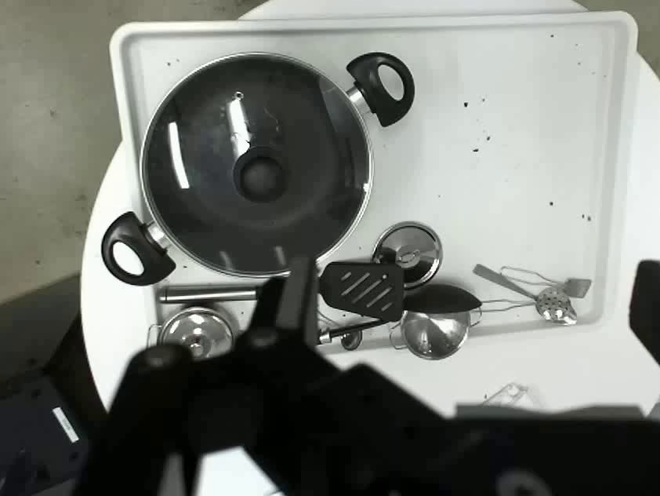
1. How wide is the dark round knob at pixel column 260, row 173, for grasping purposes?
5.4 cm or so.
2. What is the distance between the camera and the dark round knob at pixel column 260, row 173?
It's about 67.7 cm away.
